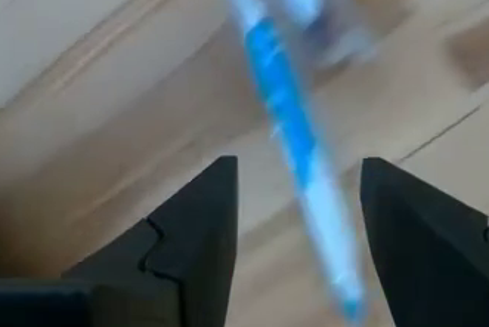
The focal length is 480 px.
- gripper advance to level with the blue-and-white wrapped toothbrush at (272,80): 7 cm.
